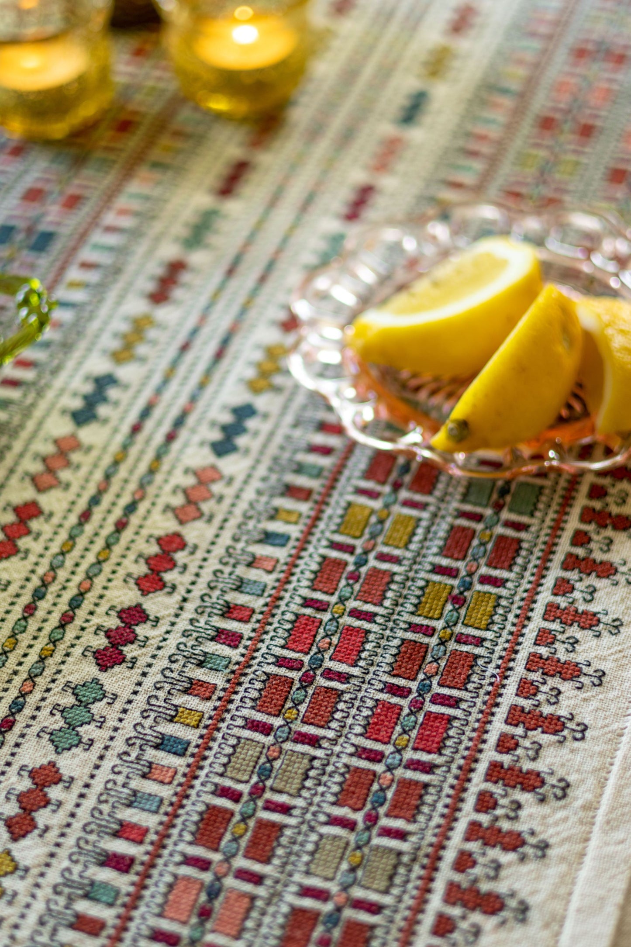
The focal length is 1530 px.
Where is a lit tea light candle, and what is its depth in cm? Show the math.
Location: (245, 41)
Edges: (193, 44), (298, 38)
Apparent size = √((298 − 193)² + (44 − 38)²) = 105 px
Actual size ≈ 3.9 cm
Depth = focal length × actual size / apparent size = 1530 × 3.9 / 105 = 56.8 cm
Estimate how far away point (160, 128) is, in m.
0.592
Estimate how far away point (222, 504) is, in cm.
47.5
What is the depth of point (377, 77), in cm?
61.1
